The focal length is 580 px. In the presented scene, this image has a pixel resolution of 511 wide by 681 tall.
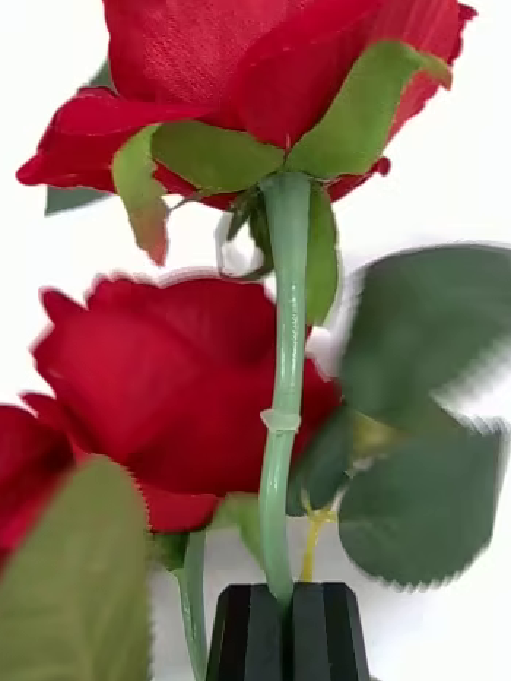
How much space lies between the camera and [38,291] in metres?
0.236

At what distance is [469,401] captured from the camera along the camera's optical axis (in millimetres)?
174

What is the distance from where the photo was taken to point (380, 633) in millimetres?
167

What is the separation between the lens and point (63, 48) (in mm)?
269

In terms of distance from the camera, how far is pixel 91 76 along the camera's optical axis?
0.258 metres

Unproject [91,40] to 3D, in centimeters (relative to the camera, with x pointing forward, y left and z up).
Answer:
(26.4, 7.7, 14.1)

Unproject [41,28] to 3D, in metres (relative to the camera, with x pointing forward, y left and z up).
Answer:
(0.277, 0.105, 0.154)

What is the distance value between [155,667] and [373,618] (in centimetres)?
7.1

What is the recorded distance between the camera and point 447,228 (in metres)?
0.190

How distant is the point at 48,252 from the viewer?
240 mm

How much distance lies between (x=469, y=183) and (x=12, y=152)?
20.0 centimetres

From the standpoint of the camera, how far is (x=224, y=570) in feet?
0.602

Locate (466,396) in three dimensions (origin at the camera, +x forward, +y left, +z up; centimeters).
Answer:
(17.4, -6.4, -1.7)

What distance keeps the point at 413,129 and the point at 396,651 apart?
0.170m

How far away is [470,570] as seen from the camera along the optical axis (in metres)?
0.163
